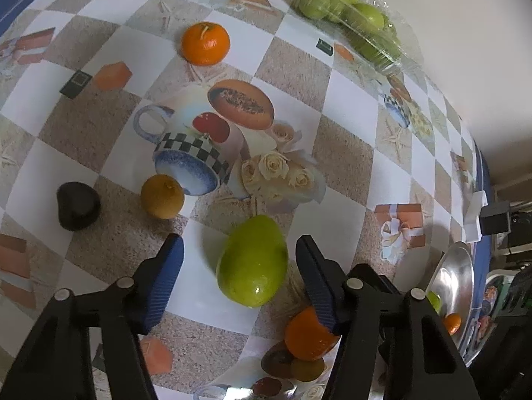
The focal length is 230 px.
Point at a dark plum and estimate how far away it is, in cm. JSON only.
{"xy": [77, 205], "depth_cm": 10.4}
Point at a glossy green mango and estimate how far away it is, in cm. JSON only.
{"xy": [251, 261], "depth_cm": 11.1}
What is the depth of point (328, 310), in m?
0.070
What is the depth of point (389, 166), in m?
0.197
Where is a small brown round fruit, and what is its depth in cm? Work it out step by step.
Position in the image: (161, 196)
Edges: (152, 216), (171, 177)
Apparent size = √((171 − 152)² + (216 − 177)²) = 43 px
Physical size ≈ 2.4 cm
Distance from the camera = focal length × physical size / apparent size = 230 × 2.4 / 43 = 12.8 cm
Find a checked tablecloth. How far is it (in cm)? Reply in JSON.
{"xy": [323, 144], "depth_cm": 17.9}
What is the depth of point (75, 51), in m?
0.141
